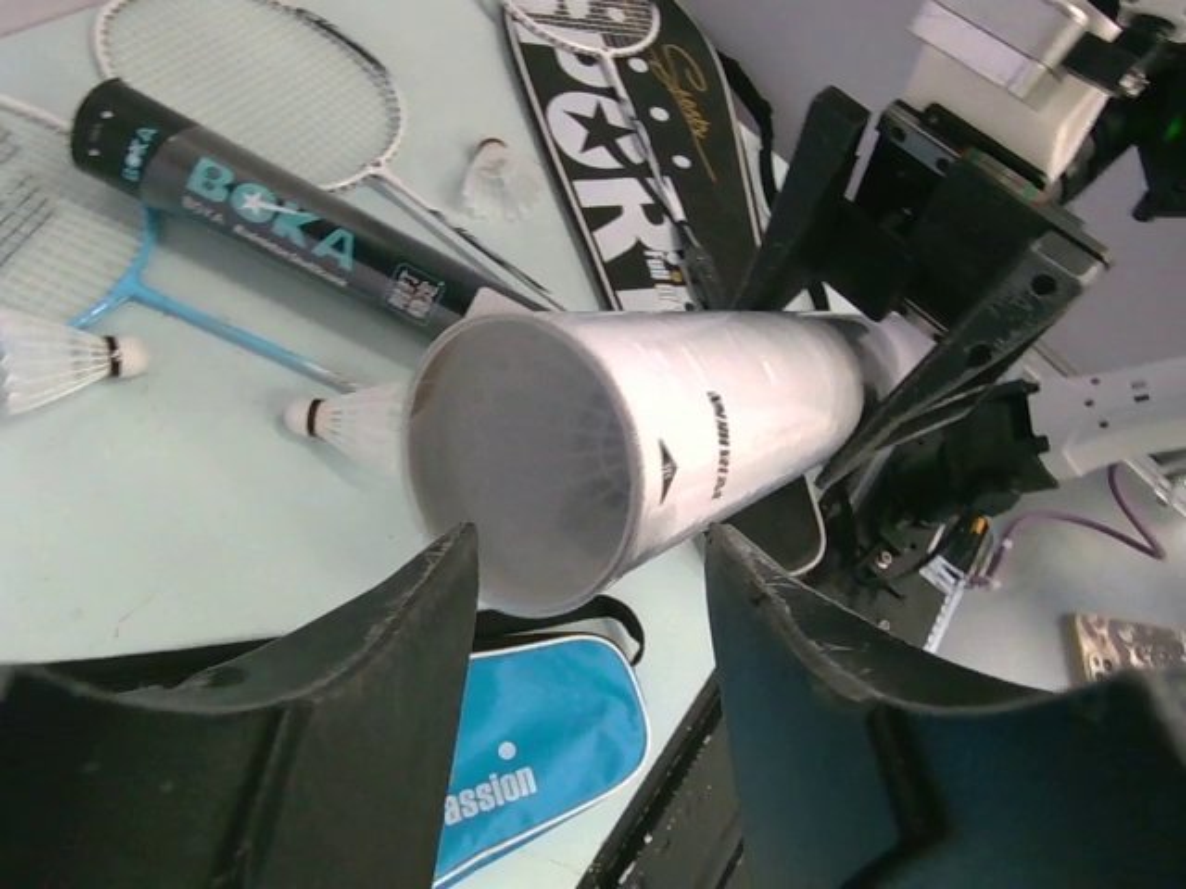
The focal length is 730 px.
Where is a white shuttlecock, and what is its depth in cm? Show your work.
Location: (504, 180)
Opposite edges: (469, 170), (537, 200)
Size in the image = √((537 - 469)² + (200 - 170)²) = 74 px
Real size ≈ 6.3 cm
Depth = focal length · real size / size in the image = 730 · 6.3 / 74 = 62.1 cm
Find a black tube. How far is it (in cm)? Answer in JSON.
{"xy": [145, 149], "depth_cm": 45.9}
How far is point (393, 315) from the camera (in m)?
0.503
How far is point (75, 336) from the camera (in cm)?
43.0
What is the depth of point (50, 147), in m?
0.504
